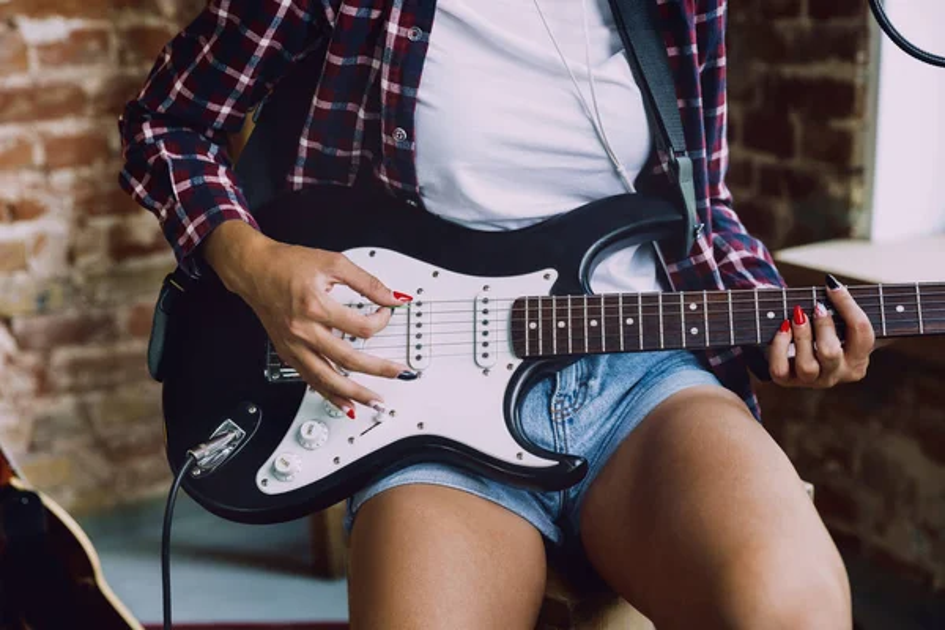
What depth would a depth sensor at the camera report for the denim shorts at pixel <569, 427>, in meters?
Its depth is about 1.42 m.
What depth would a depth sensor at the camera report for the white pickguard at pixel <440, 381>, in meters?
Its depth is about 1.41 m.
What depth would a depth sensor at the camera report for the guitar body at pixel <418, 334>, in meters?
Its depth is about 1.43 m.
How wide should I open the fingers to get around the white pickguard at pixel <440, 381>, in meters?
Around 0.23 m, I'd say.
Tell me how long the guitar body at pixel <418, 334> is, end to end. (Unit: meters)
close to 0.45 m
